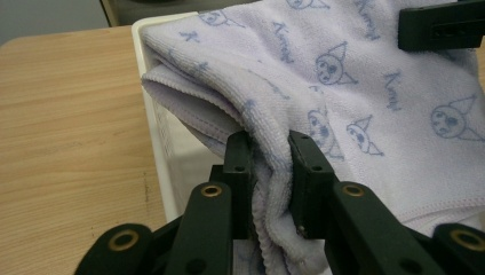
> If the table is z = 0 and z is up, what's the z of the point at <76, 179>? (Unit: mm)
Measured up from the table, the point at <76, 179> is at 0 millimeters.
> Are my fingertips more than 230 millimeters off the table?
No.
